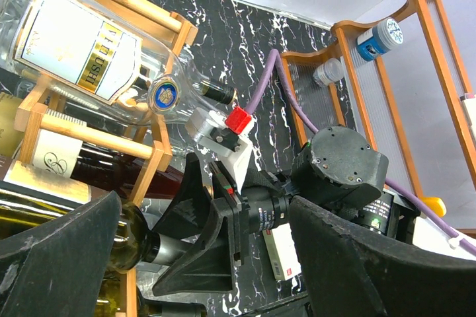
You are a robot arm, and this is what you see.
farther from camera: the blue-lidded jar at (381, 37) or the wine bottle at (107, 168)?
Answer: The blue-lidded jar
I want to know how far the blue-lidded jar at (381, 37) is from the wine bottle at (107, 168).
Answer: Approximately 62.0 cm
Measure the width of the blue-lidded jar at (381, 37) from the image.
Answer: Approximately 6.2 cm
